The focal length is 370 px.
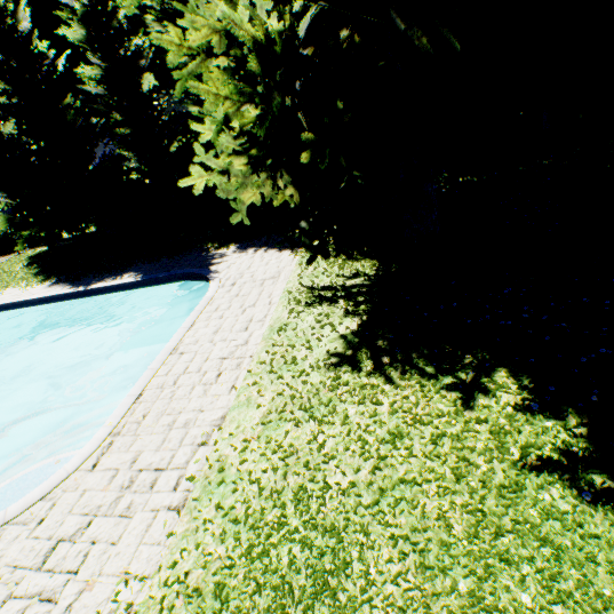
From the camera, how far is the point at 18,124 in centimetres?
1979

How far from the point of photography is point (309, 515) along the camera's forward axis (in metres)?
4.69

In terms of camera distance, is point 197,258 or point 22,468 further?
point 197,258

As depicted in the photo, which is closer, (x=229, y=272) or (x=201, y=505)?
(x=201, y=505)

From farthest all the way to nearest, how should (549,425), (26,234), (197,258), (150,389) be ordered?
(26,234) → (197,258) → (150,389) → (549,425)

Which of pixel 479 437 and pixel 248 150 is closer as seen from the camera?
pixel 479 437

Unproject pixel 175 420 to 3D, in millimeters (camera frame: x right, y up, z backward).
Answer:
(-2465, -2128, -6899)

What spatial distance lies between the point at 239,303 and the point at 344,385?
495 cm

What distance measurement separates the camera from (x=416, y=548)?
396 centimetres

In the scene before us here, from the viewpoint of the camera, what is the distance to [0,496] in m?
6.51

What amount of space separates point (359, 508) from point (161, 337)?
11.9 metres

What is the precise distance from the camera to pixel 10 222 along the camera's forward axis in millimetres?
22793

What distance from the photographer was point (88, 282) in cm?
1595

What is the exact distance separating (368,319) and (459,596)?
517 cm

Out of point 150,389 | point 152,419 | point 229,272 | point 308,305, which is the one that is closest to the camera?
point 152,419

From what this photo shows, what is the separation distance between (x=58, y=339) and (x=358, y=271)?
14.9 metres

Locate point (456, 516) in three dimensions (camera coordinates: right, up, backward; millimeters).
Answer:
(1740, -2430, -4216)

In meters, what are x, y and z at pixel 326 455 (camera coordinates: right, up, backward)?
(0.29, -2.18, -5.36)

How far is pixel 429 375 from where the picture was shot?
6206 millimetres

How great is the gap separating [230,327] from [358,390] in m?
4.33

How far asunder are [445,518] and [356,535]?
3.47ft

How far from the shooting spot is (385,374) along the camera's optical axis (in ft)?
21.3

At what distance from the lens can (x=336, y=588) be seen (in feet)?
12.7
